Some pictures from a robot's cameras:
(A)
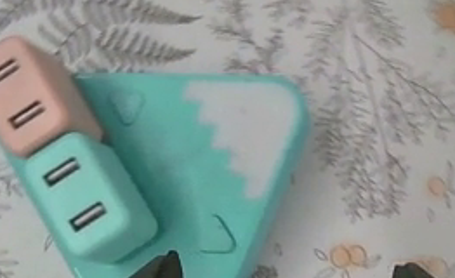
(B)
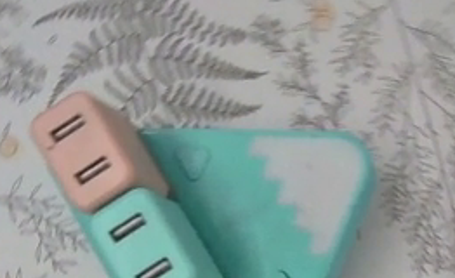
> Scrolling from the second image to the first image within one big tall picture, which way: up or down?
Down
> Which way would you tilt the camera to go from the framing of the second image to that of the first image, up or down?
Down
